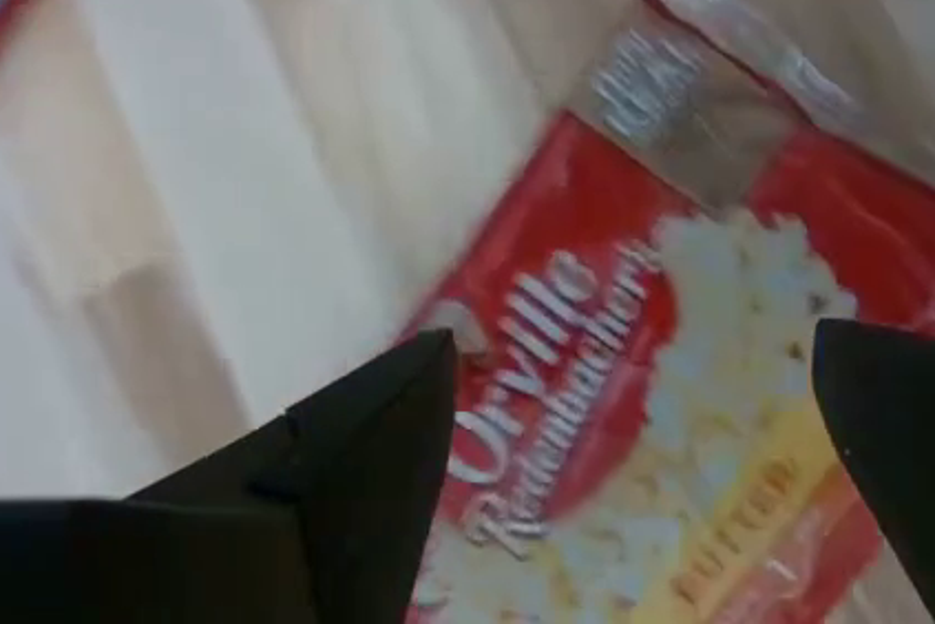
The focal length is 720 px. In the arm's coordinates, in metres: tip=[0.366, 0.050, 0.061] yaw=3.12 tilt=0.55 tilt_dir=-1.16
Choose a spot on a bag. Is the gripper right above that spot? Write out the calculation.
Bag: at (704, 348)
Where the gripper would land: (651, 353)
Offset right in the image ≈ 0.009 m
Offset up in the image ≈ 0.001 m
Image right, in the arm's axes = (cos(yaw), sin(yaw)) = (cos(3.12), sin(3.12)) = (-1.000, 0.022)
Image up, in the arm's axes = (-sin(yaw), cos(yaw)) = (-0.022, -1.000)
Move = offset right × image right + offset up × image up = 0.009 × (-1.000, 0.022) + 0.001 × (-0.022, -1.000) = (-0.009, -0.001) m
Target = tip + move = (0.366, 0.050) + (-0.009, -0.001) = (0.357, 0.049) m
Distance to move = √((-0.009)² + (-0.001)²) = 0.009 m
Lined up (within 0.02 m)? 0.009 < 0.02, so yes
